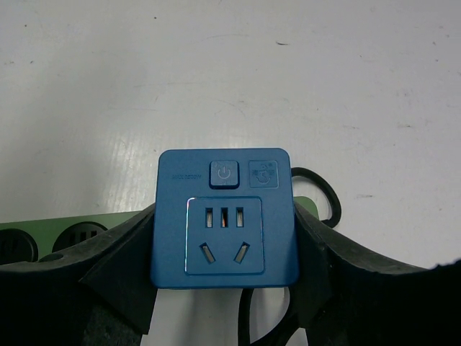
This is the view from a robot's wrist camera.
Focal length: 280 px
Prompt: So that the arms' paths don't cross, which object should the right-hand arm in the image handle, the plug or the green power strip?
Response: the plug

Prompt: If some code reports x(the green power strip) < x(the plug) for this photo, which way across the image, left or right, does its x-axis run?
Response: right

